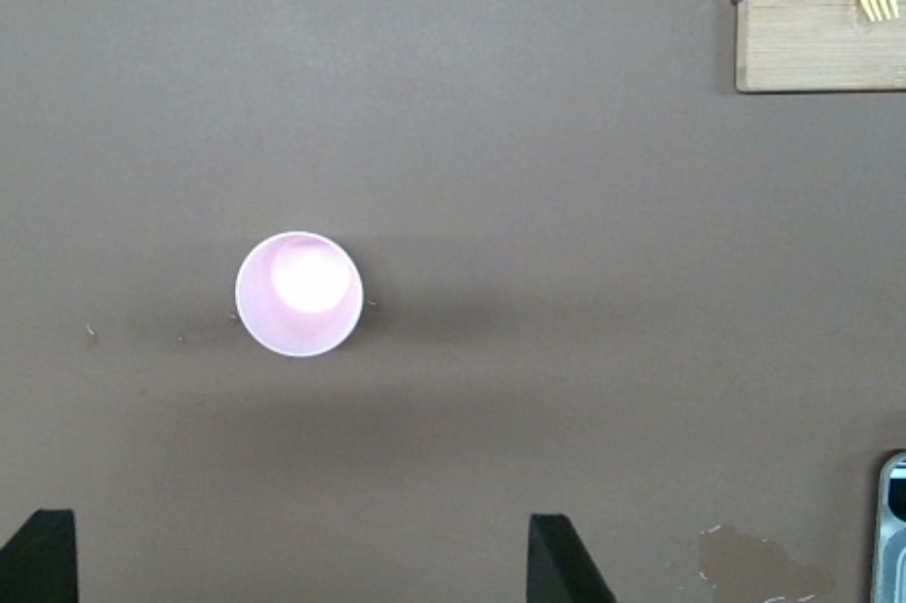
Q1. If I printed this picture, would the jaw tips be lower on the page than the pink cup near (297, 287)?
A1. Yes.

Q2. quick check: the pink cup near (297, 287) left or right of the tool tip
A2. Left.

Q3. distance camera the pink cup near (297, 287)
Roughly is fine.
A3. Roughly 53 centimetres.

